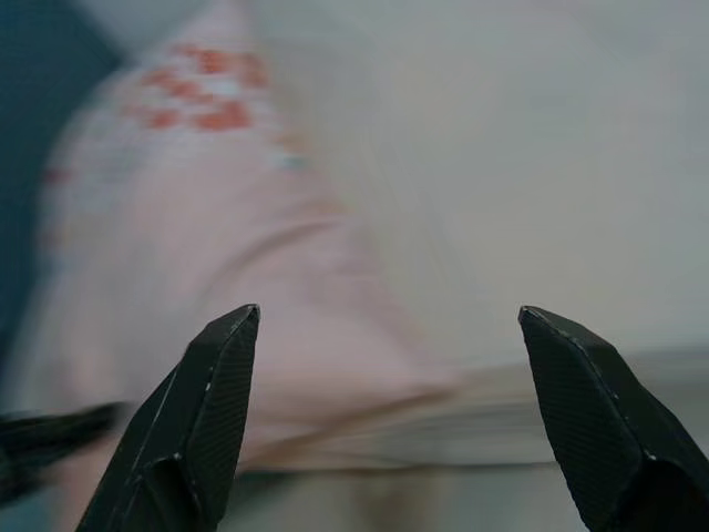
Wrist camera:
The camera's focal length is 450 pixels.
Between the point at (x=637, y=425) and the point at (x=230, y=122), the one closer to the camera is the point at (x=637, y=425).
Measured from the camera, the point at (x=618, y=490) is 72 millimeters away.
The point at (x=618, y=490) lies at a distance from the point at (x=637, y=425) of about 11 millimeters.
Seen from the camera, the point at (x=151, y=402) lies at a depth of 75 millimeters.
In terms of distance to the camera, between the point at (x=555, y=450) and the point at (x=123, y=458) the larger belongs to the point at (x=555, y=450).
The z-distance from the camera to the point at (x=212, y=346) is 87 millimeters.
The segment joining the point at (x=212, y=346) and the point at (x=123, y=458) has a length of 25 millimeters.
The segment joining the point at (x=151, y=402) and the point at (x=230, y=122) has a length of 455 millimeters.
